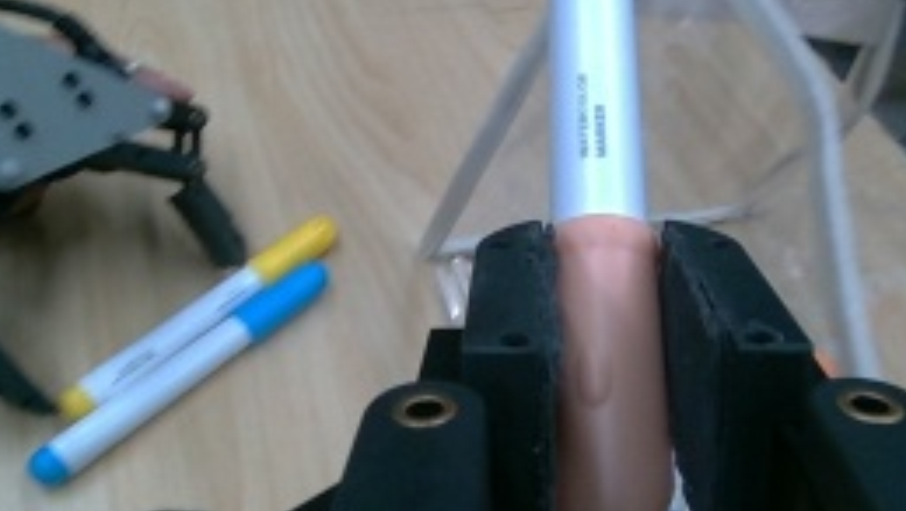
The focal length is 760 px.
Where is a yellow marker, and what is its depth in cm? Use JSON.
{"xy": [309, 239], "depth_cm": 35.5}
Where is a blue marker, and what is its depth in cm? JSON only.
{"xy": [288, 295], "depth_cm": 33.4}
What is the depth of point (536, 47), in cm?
28.4
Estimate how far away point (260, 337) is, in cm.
32.6
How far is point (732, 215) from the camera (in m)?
0.449
